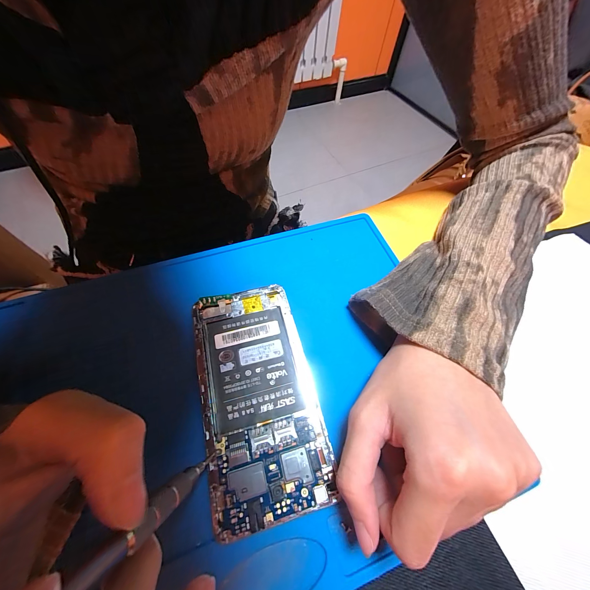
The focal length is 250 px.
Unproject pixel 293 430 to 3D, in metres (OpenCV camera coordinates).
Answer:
(-0.001, 0.080, 0.149)

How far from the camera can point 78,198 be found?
287mm

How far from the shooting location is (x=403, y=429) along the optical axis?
4.52 inches

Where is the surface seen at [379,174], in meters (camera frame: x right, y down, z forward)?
(0.536, -0.761, 1.599)

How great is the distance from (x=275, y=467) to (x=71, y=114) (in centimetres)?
24.5

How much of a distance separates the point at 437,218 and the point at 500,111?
0.09 m

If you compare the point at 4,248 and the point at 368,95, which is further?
the point at 368,95

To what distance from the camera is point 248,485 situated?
13.6cm

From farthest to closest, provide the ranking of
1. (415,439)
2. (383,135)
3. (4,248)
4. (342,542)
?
(383,135) > (4,248) > (342,542) > (415,439)

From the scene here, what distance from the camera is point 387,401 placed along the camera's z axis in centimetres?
13.2

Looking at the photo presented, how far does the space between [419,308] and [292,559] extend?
157 millimetres

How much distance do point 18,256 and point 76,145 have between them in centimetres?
45.2

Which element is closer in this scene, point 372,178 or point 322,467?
point 322,467

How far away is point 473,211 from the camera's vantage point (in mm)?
202

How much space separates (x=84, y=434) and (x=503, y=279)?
0.765 ft

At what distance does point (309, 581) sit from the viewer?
0.416 ft

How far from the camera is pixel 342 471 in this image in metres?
0.12

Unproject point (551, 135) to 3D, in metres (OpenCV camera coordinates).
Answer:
(0.211, -0.130, 0.208)

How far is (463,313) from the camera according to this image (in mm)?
155

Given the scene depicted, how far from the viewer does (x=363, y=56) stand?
1762 millimetres

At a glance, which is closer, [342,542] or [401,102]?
[342,542]

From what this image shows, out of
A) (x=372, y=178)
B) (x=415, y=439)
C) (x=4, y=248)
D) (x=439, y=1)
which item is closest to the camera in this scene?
(x=415, y=439)

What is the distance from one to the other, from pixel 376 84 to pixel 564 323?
2.25 metres
